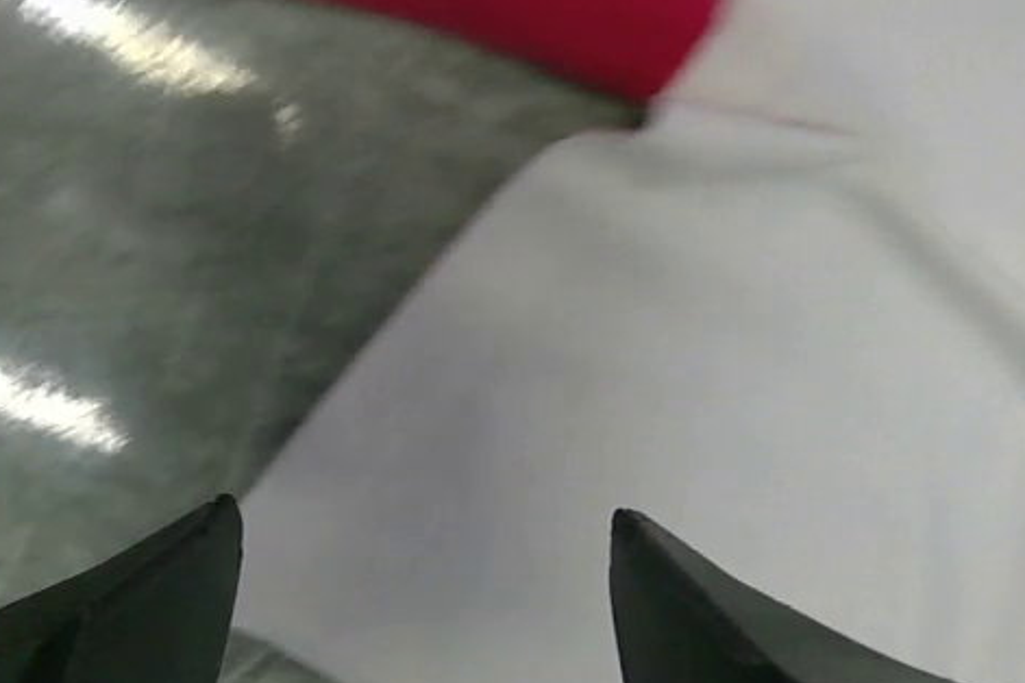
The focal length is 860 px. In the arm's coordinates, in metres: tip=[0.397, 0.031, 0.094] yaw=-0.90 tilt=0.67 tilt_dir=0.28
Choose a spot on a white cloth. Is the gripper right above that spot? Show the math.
White cloth: pixel (823, 320)
Where the gripper would land: (346, 410)
Gap right in the picture: about 0.144 m
Gap up in the picture: about 0.019 m
Picture right, in the arm's axes = (cos(yaw), sin(yaw)) = (cos(-0.90), sin(-0.90)) = (0.622, -0.783)
Picture up, in the arm's axes = (-sin(yaw), cos(yaw)) = (0.783, 0.622)
Move = gap right * picture right + gap up * picture up = 0.144 * (0.622, -0.783) + 0.019 * (0.783, 0.622) = (0.104, -0.101) m
Goal = tip + move = (0.397, 0.031) + (0.104, -0.101) = (0.501, -0.070) m
Length of the move = sqrt(0.104^2 + (-0.101)^2) = 0.145 m
Lined up (within 0.02 m)? 0.145 >= 0.02, so no
